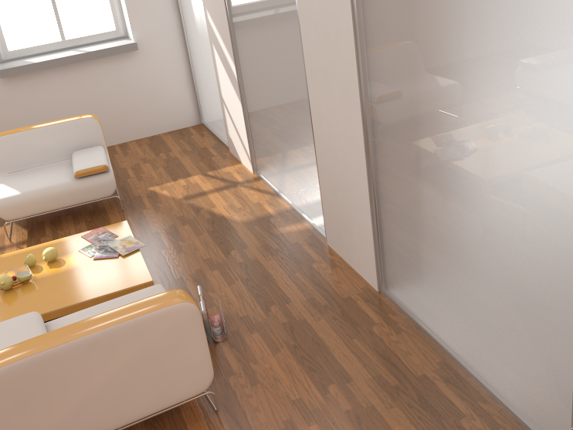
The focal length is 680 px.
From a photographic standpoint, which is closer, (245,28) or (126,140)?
(245,28)

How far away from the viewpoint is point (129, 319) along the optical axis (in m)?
2.79

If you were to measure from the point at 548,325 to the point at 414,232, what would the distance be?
0.94 metres

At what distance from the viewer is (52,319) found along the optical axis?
3.96m

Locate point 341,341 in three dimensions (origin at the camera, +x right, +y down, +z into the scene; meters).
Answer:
(0.29, 0.66, 3.56)

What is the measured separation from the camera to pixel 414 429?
2.93 m

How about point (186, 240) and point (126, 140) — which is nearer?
point (186, 240)

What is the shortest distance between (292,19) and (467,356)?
85.9 inches

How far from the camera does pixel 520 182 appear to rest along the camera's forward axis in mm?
2434

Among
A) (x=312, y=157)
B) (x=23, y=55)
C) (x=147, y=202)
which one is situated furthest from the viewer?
(x=23, y=55)

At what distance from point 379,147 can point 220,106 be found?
3248mm

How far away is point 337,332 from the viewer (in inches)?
143

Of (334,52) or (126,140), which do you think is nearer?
(334,52)

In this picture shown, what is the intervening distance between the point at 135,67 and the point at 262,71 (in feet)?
8.31

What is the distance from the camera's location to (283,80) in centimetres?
452

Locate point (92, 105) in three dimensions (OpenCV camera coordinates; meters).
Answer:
(-1.98, -1.12, 6.95)

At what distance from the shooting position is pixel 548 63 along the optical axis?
2133 mm

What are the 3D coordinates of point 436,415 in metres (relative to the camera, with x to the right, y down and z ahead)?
(0.65, 0.87, 2.99)

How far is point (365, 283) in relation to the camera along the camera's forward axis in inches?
159

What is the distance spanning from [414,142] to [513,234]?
0.71 m

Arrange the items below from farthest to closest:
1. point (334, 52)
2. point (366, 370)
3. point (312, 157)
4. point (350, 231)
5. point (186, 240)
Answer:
point (186, 240)
point (312, 157)
point (350, 231)
point (334, 52)
point (366, 370)

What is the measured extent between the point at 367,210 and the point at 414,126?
0.81 meters

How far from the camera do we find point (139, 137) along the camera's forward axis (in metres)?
7.24
